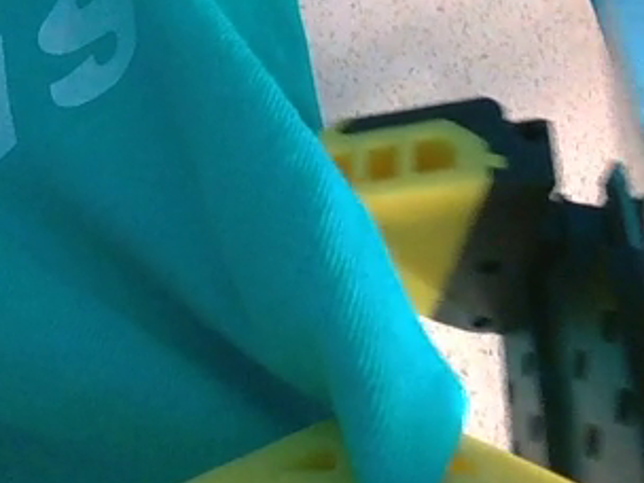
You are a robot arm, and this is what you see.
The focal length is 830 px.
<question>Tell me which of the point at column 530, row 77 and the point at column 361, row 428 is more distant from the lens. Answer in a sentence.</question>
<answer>The point at column 530, row 77, it's more distant.</answer>
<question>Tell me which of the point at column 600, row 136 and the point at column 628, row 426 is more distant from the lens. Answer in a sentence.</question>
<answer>The point at column 600, row 136, it's more distant.</answer>
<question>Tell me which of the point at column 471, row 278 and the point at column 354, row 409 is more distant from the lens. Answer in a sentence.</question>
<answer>The point at column 471, row 278, it's more distant.</answer>
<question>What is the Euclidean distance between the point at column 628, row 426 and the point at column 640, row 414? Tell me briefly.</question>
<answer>Around 0.004 meters.</answer>
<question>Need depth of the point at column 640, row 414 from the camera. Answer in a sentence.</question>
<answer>I'd say 0.150 meters.</answer>
